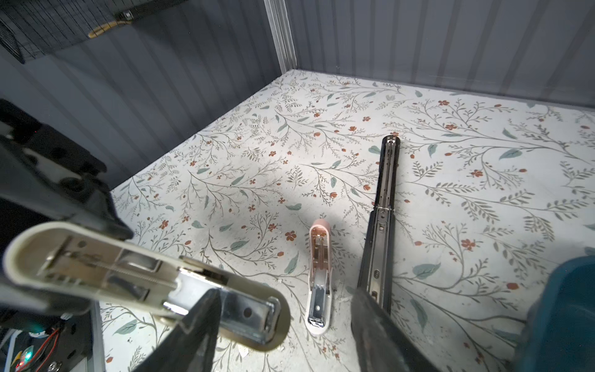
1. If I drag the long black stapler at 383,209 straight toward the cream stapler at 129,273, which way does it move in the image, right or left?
left
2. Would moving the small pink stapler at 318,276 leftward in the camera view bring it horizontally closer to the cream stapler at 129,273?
yes
